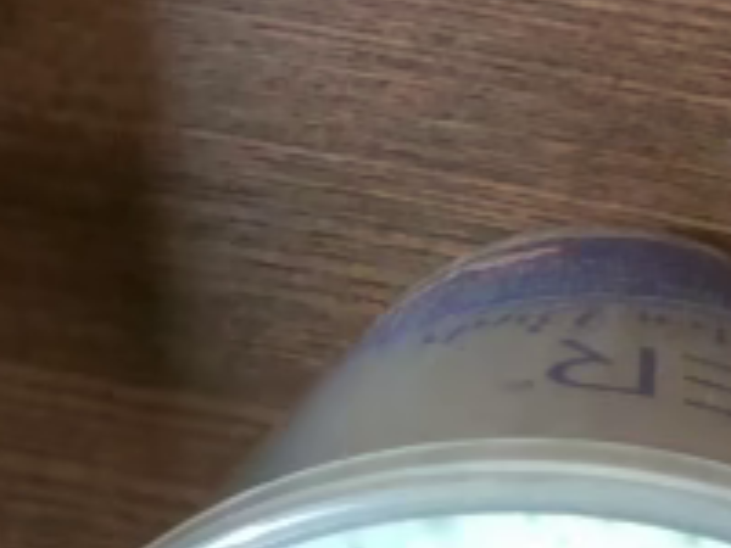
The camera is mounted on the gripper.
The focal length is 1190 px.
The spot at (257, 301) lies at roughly 6.0in from the camera.
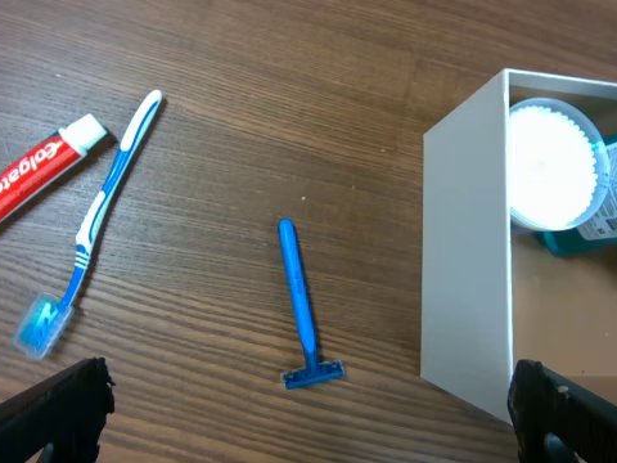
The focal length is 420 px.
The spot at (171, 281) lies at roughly 11.1in from the camera.
